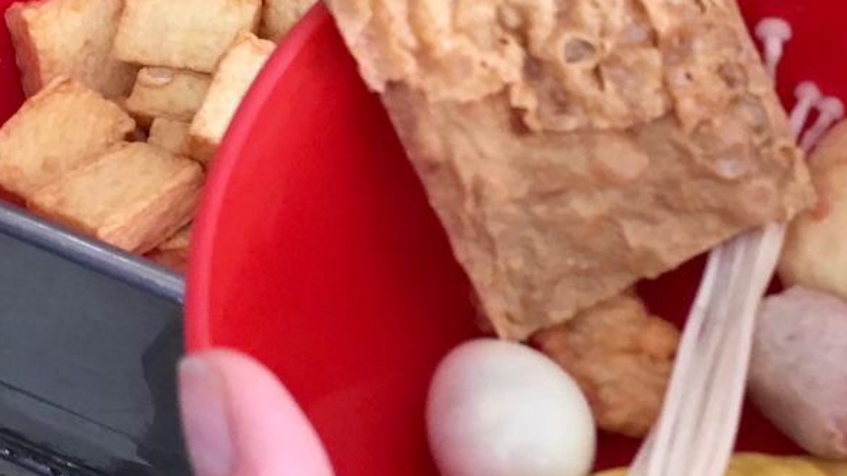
[request] Guess how far the fried tofu cube near (x=126, y=196) is from the lens.
[reply] 403 millimeters
[request] Depth of the bowl of fried tofu near (x=94, y=39) from the viewer?
[reply] 440 millimeters
